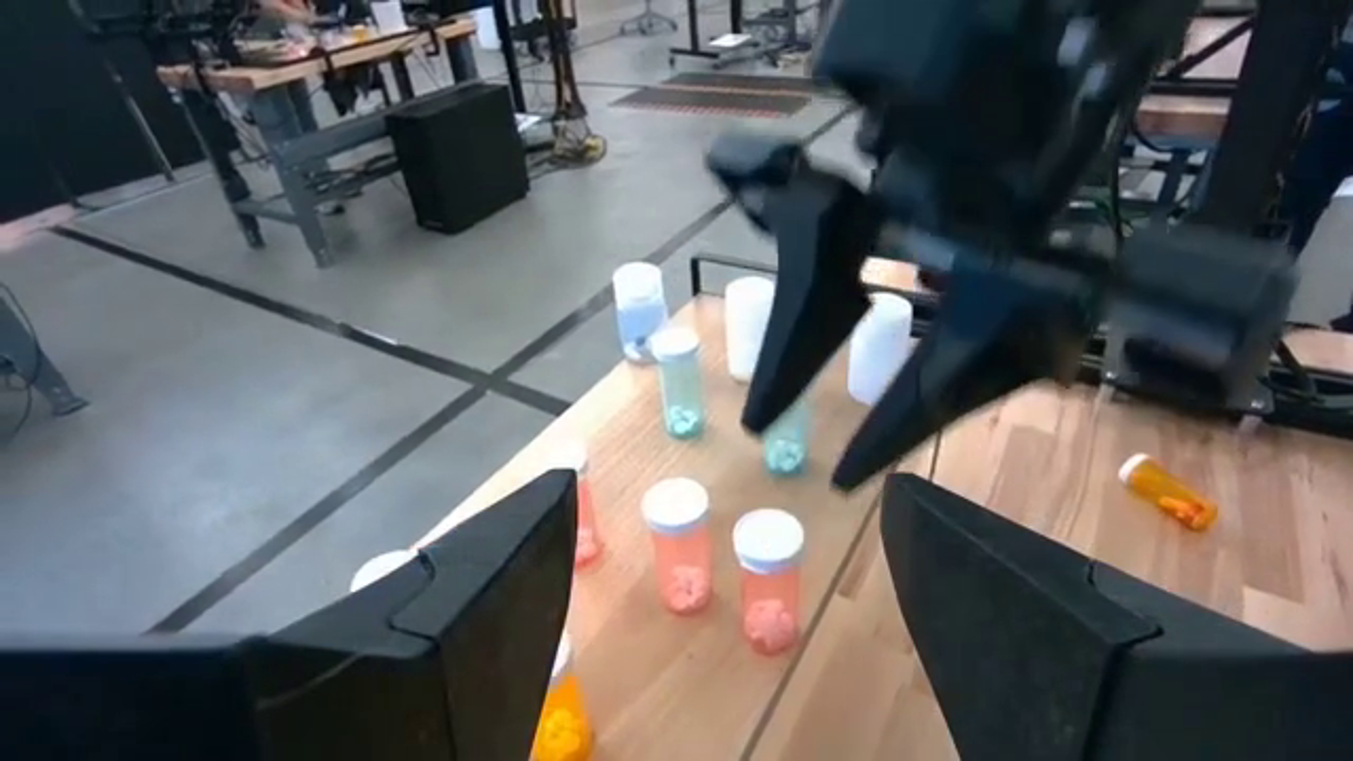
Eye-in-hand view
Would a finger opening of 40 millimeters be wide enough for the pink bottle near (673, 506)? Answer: Yes
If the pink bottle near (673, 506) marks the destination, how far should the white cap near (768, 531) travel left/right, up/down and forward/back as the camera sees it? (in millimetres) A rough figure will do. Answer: 36 millimeters to the left, then 6 millimeters up, then 19 millimeters forward
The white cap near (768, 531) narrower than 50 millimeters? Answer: Yes
